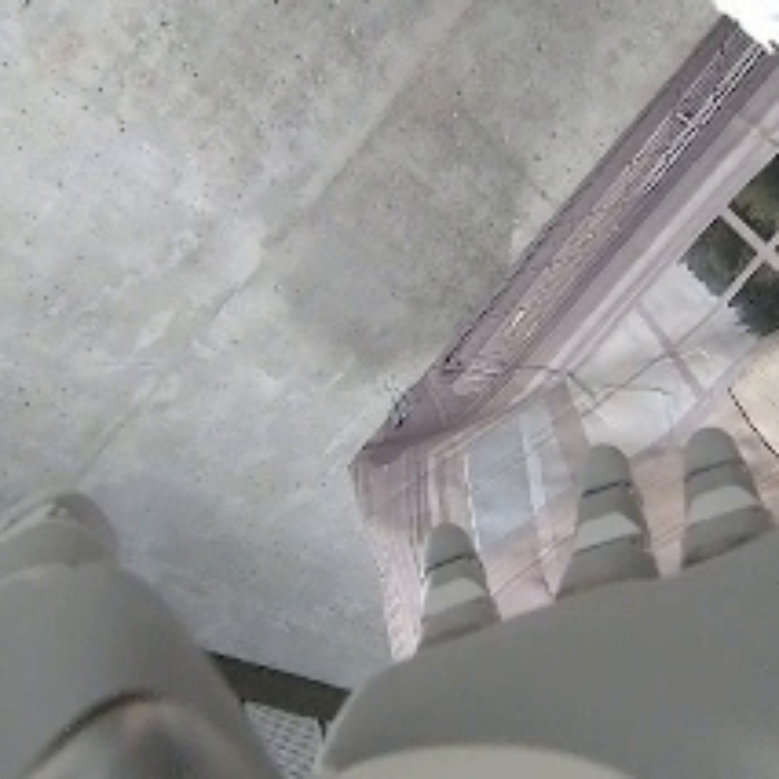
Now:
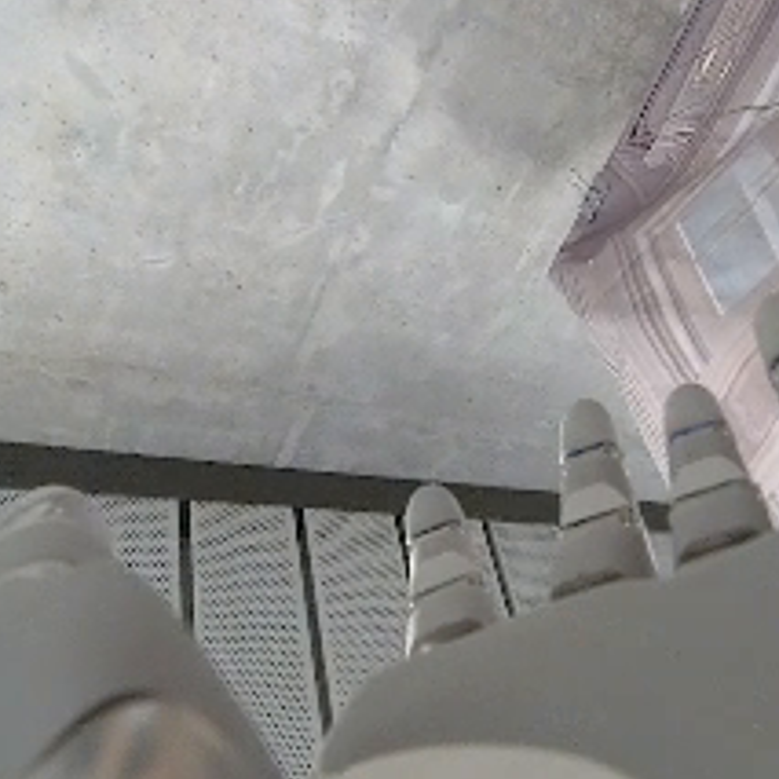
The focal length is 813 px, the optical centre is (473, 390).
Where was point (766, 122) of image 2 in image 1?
[553, 385]
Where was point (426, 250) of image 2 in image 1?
[236, 414]
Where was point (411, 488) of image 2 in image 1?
hidden
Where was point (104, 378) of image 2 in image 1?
out of view
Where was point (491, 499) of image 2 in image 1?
[249, 676]
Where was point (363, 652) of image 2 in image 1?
out of view
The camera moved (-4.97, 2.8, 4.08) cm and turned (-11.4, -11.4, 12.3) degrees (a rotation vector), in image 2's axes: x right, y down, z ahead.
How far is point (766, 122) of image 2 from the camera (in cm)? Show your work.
In image 1: (553, 385)
Lens distortion: small, but non-square pixels can throw off triangulation
Depth: about 80.7 cm
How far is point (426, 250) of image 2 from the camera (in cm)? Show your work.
In image 1: (236, 414)
Lens distortion: small, but non-square pixels can throw off triangulation
Depth: about 119.1 cm
